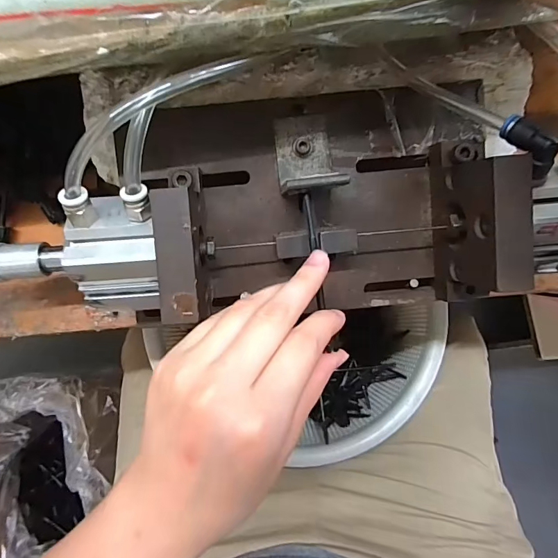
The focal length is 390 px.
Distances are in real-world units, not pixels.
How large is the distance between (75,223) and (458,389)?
1.502ft

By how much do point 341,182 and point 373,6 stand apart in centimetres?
8.3

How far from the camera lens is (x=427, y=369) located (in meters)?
0.481

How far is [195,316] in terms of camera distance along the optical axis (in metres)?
0.204

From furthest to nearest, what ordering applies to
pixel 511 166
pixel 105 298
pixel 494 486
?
pixel 494 486 > pixel 105 298 > pixel 511 166

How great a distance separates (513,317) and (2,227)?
0.990 meters

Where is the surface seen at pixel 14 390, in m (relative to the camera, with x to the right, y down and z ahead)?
(-0.360, 0.148, 0.517)

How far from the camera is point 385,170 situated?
0.884 feet

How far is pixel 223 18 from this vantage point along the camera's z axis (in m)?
0.166

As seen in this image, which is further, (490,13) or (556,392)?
(556,392)

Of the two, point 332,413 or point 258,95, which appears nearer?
point 258,95

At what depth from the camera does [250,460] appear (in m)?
0.156

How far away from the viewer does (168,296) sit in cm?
20.1

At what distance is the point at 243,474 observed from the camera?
15.8 centimetres

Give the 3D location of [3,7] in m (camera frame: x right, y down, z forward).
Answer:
(-0.118, -0.116, 0.152)

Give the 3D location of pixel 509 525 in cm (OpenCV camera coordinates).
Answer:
(22.3, 23.9, 42.0)

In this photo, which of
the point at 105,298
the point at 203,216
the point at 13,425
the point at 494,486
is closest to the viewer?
the point at 105,298

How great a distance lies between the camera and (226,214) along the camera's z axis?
0.264m

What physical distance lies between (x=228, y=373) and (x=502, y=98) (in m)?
0.278

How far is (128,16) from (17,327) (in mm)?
236

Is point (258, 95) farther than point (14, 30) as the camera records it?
Yes

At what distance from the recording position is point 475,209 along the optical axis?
0.224 meters

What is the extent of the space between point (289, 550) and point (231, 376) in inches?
11.28
